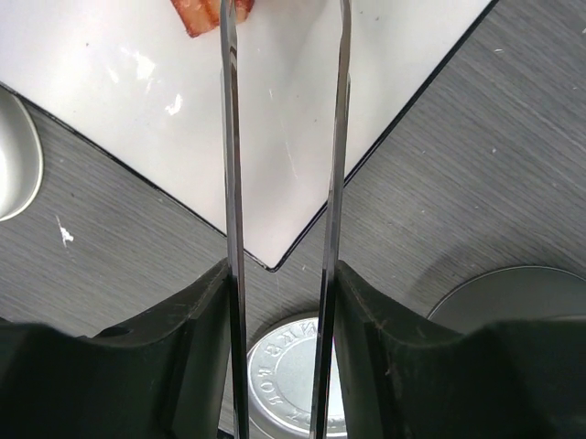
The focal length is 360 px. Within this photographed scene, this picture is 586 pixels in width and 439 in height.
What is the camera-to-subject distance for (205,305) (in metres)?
0.093

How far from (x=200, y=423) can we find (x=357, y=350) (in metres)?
0.042

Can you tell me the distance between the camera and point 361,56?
0.184 metres

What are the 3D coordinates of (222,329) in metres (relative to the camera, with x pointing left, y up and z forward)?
(0.021, -0.033, 0.113)

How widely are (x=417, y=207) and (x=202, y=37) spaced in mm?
158

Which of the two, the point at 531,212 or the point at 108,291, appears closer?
the point at 531,212

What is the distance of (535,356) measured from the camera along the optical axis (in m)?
0.033

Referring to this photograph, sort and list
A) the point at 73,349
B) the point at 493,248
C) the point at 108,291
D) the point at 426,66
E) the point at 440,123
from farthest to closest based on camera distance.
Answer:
the point at 108,291, the point at 493,248, the point at 440,123, the point at 426,66, the point at 73,349

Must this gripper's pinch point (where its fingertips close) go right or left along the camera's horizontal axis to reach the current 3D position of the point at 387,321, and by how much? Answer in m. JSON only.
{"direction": "right", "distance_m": 0.025}

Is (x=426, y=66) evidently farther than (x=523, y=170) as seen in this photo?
No

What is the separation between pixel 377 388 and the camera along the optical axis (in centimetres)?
6.7

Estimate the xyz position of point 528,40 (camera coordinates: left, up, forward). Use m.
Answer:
(-0.127, 0.097, 0.188)

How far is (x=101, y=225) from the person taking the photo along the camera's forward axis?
24.3 cm

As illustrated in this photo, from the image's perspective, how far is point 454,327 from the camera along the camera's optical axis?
0.241 meters

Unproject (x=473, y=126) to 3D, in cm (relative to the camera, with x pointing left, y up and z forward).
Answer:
(-10.7, 5.6, 20.5)

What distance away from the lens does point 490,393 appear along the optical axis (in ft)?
0.120

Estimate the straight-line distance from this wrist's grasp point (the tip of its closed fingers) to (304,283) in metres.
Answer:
0.105

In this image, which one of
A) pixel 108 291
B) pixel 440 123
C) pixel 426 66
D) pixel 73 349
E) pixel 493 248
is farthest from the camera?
pixel 108 291

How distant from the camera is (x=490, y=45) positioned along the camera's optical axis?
0.622 feet

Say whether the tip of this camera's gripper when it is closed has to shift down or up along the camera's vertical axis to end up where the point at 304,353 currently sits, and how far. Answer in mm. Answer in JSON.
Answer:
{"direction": "down", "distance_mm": 80}

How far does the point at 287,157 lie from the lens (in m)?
0.205

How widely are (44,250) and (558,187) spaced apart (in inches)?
13.44

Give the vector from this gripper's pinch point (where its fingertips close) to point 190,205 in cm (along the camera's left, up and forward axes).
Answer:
(5.6, 2.9, 6.5)

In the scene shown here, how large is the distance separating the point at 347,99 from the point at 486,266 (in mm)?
146

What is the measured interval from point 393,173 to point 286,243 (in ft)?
0.256

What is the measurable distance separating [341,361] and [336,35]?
157 mm
